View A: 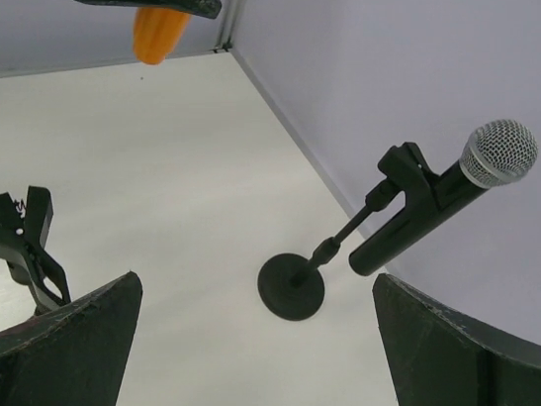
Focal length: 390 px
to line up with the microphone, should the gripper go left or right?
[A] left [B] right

B

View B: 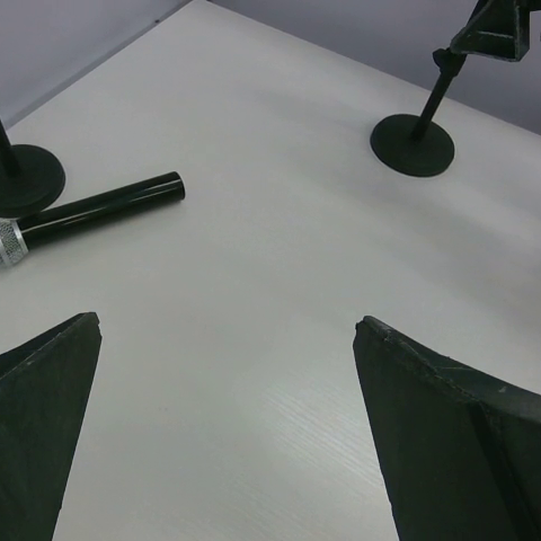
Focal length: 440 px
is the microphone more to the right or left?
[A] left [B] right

A

